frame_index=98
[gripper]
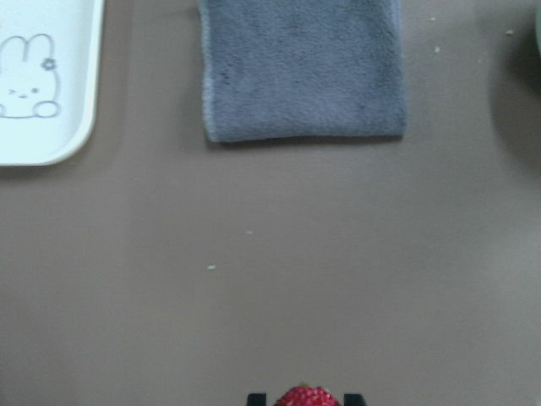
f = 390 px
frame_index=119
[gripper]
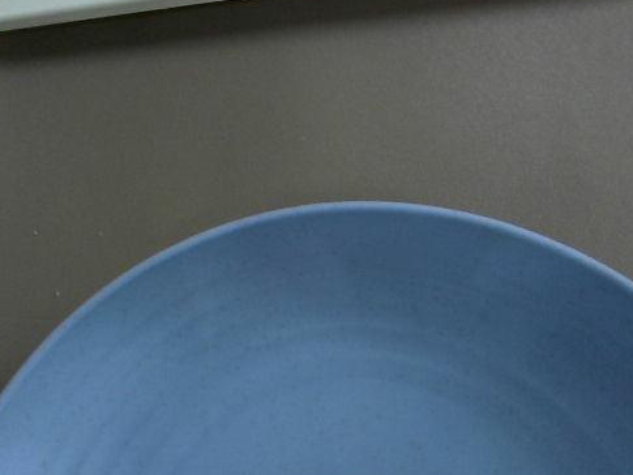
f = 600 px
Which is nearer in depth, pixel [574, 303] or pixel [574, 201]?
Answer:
Pixel [574, 303]
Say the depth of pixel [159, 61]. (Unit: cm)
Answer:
Roughly 21.3 centimetres
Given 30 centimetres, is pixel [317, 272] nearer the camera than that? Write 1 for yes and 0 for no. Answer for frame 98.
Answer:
1
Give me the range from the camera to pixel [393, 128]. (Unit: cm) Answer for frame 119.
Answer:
Roughly 19.9 centimetres
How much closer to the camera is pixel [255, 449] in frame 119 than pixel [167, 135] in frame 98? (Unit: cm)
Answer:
8.3 centimetres
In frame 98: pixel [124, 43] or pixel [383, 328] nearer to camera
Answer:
Pixel [383, 328]
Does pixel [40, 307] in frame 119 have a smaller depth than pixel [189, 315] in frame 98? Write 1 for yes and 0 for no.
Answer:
1
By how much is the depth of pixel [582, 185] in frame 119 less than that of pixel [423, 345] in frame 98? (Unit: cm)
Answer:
3.0 centimetres
